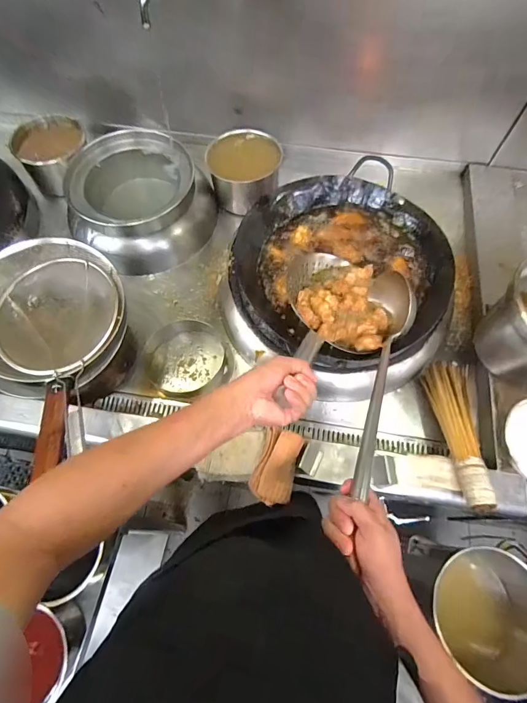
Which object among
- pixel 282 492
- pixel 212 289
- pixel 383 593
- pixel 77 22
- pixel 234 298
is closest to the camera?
pixel 383 593

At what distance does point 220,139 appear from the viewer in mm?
963

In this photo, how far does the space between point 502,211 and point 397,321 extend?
54.7cm

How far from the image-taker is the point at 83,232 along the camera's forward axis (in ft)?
3.163

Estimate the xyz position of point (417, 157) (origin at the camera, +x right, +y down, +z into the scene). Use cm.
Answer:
(45.2, -56.9, 112.2)

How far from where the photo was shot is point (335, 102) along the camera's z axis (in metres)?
1.081

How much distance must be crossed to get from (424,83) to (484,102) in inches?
6.35

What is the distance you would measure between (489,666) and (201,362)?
3.124 ft

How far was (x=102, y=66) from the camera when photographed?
3.596 feet

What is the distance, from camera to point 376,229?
836 mm

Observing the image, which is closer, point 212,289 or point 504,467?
point 504,467

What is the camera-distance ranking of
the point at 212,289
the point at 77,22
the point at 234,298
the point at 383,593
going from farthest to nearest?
the point at 77,22
the point at 212,289
the point at 234,298
the point at 383,593

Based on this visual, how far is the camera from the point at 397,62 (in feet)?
3.253

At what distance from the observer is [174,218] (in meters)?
0.963

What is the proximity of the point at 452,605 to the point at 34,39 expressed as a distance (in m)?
1.854

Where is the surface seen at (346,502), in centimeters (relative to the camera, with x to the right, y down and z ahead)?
(10.2, 18.6, 47.1)

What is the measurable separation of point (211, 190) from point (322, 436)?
2.275 ft

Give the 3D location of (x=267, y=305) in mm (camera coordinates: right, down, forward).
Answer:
(8, -92, 770)

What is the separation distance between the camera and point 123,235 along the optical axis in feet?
3.027

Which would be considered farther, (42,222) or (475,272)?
(42,222)

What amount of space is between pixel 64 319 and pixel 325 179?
0.618m

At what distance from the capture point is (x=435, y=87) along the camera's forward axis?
100.5 centimetres

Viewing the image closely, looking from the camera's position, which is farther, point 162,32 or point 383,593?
point 162,32
